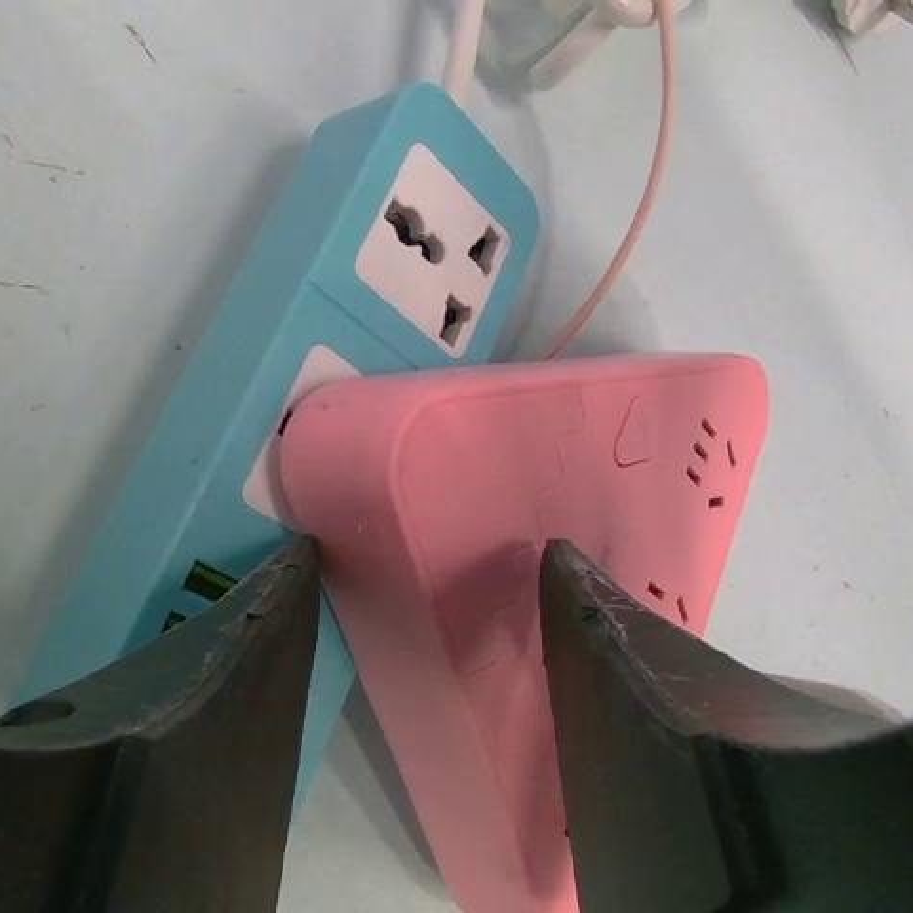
sideways move needed to align with the adapter near (377, 284) in cm?
Answer: left by 1.0
sideways move needed to align with the white connector near (432, 255) in cm?
Answer: right by 0.1
How far is it, along the gripper's heading, from the fingertips to the adapter near (377, 284) in cm? Digits only.
Answer: 4.6
How much farther forward along the gripper's pointing direction is the white connector near (432, 255) than the fingertips in cm? Digits only.
Answer: 6.1
